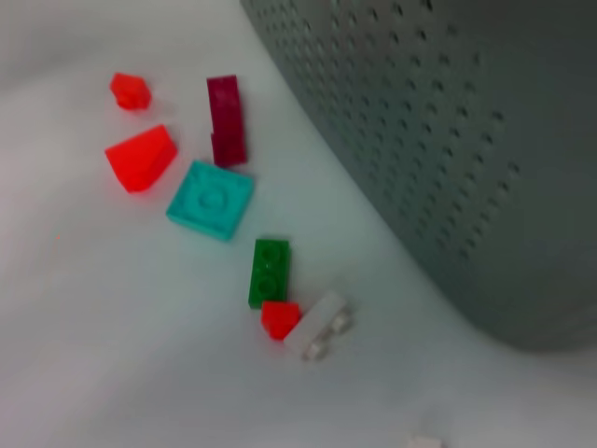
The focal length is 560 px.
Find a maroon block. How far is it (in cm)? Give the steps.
Location: (226, 120)
Edges: (211, 122), (244, 120)
Size in pixels = √((244 − 211)² + (122 − 120)²) = 33 px
Physical size ≈ 1.6 cm
Distance from the camera = focal length × physical size / size in pixels = 560 × 1.6 / 33 = 27.2 cm
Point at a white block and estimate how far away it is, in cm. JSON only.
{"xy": [317, 327], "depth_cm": 23.8}
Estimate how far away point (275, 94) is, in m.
0.301
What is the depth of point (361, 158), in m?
0.232
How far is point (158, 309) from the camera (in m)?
0.258
